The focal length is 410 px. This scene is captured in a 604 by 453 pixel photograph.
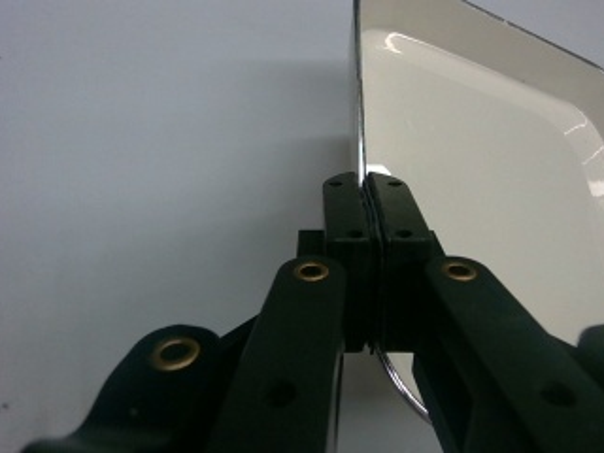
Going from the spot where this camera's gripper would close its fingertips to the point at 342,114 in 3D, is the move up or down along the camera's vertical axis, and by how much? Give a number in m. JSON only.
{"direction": "up", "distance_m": 0.047}

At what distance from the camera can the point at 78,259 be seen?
5.22 inches

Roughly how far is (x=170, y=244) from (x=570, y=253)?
0.584 feet

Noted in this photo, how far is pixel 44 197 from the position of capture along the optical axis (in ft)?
0.46

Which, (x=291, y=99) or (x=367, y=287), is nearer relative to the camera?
(x=367, y=287)

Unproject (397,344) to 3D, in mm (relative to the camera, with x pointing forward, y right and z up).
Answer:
(85, 20, -25)

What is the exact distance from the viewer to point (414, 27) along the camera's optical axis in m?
0.21

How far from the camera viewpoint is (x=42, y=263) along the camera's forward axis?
0.426 ft

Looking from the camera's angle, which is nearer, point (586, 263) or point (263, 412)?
point (263, 412)

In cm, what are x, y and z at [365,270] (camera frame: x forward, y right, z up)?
(8.5, 1.3, -0.9)

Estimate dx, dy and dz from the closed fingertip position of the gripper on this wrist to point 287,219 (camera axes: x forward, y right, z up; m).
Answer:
(0.047, -0.019, -0.002)

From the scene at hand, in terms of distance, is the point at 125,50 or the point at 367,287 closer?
the point at 367,287

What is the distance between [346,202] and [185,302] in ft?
0.21

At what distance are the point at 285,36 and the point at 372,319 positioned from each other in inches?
6.54

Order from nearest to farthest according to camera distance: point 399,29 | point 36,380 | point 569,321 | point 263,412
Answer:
point 263,412 < point 36,380 < point 569,321 < point 399,29

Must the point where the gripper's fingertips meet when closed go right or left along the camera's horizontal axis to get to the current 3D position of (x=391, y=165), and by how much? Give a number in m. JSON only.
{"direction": "right", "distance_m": 0.026}

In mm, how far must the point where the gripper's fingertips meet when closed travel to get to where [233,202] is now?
60

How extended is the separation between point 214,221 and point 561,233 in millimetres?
163

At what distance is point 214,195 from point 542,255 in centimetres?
14.8

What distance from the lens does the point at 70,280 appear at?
0.13 meters

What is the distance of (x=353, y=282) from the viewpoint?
8.5 centimetres

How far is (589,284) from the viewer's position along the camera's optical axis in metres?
0.18

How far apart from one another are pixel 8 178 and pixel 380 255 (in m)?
0.13

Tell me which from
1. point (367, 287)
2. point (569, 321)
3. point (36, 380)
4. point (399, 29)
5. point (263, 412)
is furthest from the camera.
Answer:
point (399, 29)

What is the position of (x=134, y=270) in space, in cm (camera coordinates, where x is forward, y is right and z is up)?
(13.4, -5.2, -1.4)

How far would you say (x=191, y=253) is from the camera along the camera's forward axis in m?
0.14

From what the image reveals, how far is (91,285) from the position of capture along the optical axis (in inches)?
5.09
